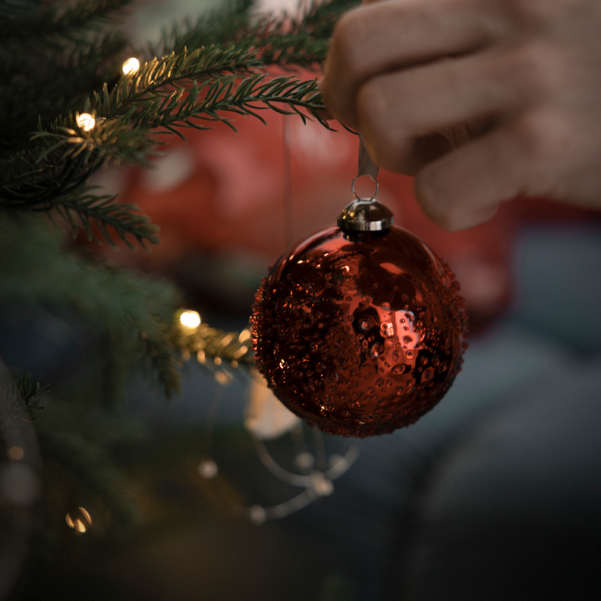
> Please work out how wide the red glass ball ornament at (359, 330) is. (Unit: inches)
3 in
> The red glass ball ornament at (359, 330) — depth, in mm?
310 mm
